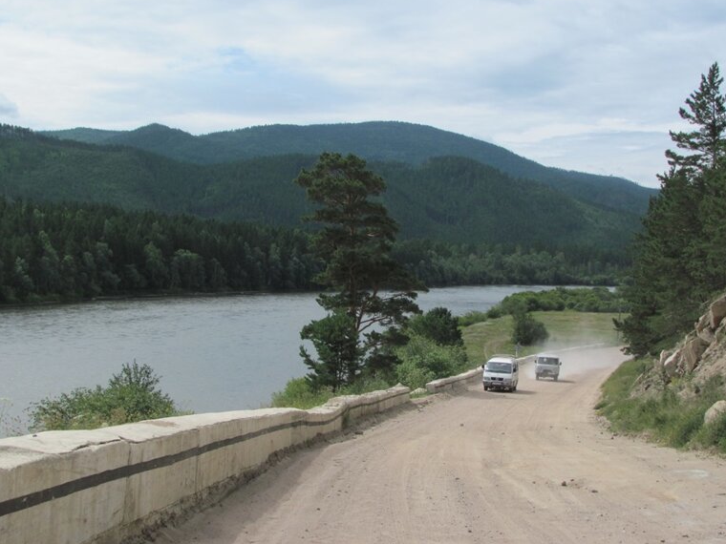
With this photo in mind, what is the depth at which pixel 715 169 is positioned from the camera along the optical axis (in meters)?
34.8

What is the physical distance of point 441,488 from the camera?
9.93 m

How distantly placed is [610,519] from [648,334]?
39.3 m

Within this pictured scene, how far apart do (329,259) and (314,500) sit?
34.7 metres

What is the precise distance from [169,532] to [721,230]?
81.3 feet

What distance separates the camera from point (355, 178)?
137 ft

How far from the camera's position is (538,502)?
9310 mm

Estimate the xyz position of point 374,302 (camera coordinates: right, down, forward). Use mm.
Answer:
(658, 1656, 42438)

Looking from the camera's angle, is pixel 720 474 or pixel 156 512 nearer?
pixel 156 512

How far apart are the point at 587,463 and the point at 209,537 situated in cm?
805

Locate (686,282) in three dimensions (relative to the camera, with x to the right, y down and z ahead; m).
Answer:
(14.74, 0.46, 35.10)

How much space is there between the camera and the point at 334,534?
732cm

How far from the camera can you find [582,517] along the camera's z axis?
8551 mm

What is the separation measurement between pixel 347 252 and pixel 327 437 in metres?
26.7

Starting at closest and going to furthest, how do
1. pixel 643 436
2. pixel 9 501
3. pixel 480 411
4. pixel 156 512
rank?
pixel 9 501
pixel 156 512
pixel 643 436
pixel 480 411

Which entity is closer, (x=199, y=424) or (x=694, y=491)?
(x=199, y=424)

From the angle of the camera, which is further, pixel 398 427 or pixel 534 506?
pixel 398 427

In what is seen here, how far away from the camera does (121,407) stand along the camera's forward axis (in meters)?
17.6

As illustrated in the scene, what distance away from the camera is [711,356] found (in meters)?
19.4

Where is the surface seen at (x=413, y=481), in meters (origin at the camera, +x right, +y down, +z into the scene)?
(0.67, 2.81, 10.34)

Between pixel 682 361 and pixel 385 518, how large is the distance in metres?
16.4

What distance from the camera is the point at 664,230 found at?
39595 mm

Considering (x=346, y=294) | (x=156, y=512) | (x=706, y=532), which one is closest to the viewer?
(x=156, y=512)
